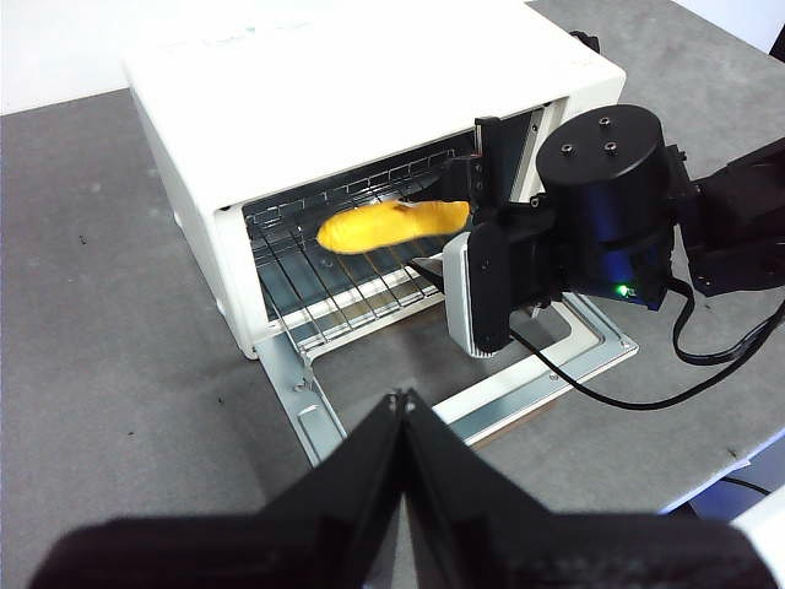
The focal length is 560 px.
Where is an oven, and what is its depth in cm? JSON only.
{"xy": [367, 74], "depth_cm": 42.7}
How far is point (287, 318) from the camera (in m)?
0.471
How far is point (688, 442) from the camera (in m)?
0.472
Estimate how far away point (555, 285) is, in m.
0.325
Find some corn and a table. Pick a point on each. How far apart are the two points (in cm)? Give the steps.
Corn: pixel (393, 226), depth ≈ 45.4 cm
Table: pixel (111, 368), depth ≈ 49.1 cm
Gap across the image ≈ 27.6 cm
Depth gap = 49.1 - 45.4 = 3.7 cm
Distance = √(gap across the image² + depth gap²) = √(27.6² + 3.7²) = 27.8 cm
